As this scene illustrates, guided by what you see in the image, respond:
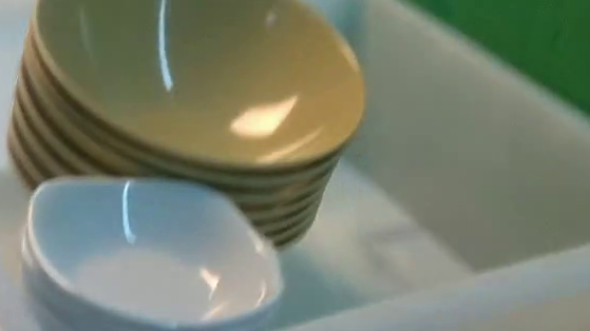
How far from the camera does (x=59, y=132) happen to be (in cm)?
48.5

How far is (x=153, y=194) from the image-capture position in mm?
489

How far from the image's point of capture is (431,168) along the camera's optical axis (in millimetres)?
738

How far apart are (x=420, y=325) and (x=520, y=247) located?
0.883ft

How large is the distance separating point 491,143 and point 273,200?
0.755 feet

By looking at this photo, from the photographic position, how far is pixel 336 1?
2.404 ft

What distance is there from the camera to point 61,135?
1.591 feet

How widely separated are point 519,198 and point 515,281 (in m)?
0.206

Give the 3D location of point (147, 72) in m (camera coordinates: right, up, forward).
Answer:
(-0.086, 0.055, 0.553)

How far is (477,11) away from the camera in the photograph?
746 mm

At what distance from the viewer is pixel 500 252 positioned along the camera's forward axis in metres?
0.705

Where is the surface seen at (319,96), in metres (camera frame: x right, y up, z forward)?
(0.014, 0.041, 0.569)

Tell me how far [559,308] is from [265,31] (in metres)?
0.237

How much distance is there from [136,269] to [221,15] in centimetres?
19.8

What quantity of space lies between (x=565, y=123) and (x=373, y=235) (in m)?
0.164

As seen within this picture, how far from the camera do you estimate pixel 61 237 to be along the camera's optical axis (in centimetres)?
45.3

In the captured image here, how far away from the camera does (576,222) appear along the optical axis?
658mm

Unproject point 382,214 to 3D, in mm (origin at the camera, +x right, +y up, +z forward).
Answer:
(68, -39, 764)
